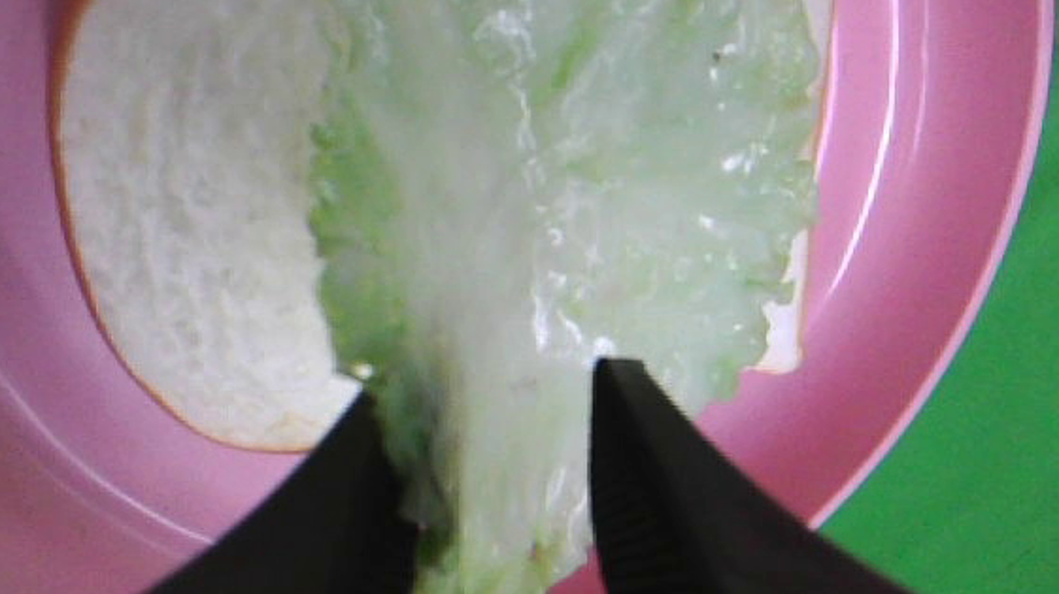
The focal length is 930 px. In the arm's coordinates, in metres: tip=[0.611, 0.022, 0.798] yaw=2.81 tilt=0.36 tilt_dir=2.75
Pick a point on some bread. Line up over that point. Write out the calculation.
Bread: pixel (167, 246)
Spot straight below the gripper: (501, 427)
Offset right in the image ~ -0.038 m
Offset up in the image ~ 0.012 m
Image right, in the arm's axes = (cos(yaw), sin(yaw)) = (cos(2.81), sin(2.81)) = (-0.946, 0.326)
Image up, in the arm's axes = (-sin(yaw), cos(yaw)) = (-0.326, -0.946)
Move = offset right * image right + offset up * image up = -0.038 * (-0.946, 0.326) + 0.012 * (-0.326, -0.946) = (0.032, -0.024) m
Goal = tip + move = (0.611, 0.022) + (0.032, -0.024) = (0.643, -0.002) m
Length of the move = sqrt(0.032**2 + (-0.024)**2) = 0.040 m
Lined up to begin with (within 0.02 m)? 0.040 >= 0.02, so no
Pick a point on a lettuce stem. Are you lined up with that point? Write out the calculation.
Lettuce stem: pixel (487, 470)
Spot straight below the gripper: (501, 427)
Offset right in the image ~ -0.007 m
Offset up in the image ~ 0.006 m (measured parallel to the ground, though from here the point appears below the landing spot)
Image right, in the arm's axes = (cos(yaw), sin(yaw)) = (cos(2.81), sin(2.81)) = (-0.946, 0.326)
Image up, in the arm's axes = (-sin(yaw), cos(yaw)) = (-0.326, -0.946)
Move = offset right * image right + offset up * image up = -0.007 * (-0.946, 0.326) + 0.006 * (-0.326, -0.946) = (0.005, -0.008) m
Goal = tip + move = (0.611, 0.022) + (0.005, -0.008) = (0.616, 0.014) m
Length of the move = sqrt(0.005**2 + (-0.008)**2) = 0.009 m
Lined up (within 0.02 m)? 0.009 < 0.02, so yes
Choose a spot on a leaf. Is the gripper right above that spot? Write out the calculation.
Leaf: pixel (561, 149)
Spot straight below the gripper: (501, 427)
Offset right in the image ~ 0.009 m
Offset up in the image ~ 0.034 m
Image right, in the arm's axes = (cos(yaw), sin(yaw)) = (cos(2.81), sin(2.81)) = (-0.946, 0.326)
Image up, in the arm's axes = (-sin(yaw), cos(yaw)) = (-0.326, -0.946)
Move = offset right * image right + offset up * image up = 0.009 * (-0.946, 0.326) + 0.034 * (-0.326, -0.946) = (-0.020, -0.029) m
Goal = tip + move = (0.611, 0.022) + (-0.020, -0.029) = (0.591, -0.007) m
Length of the move = sqrt((-0.020)**2 + (-0.029)**2) = 0.035 m
Lined up (within 0.02 m)? 0.035 >= 0.02, so no
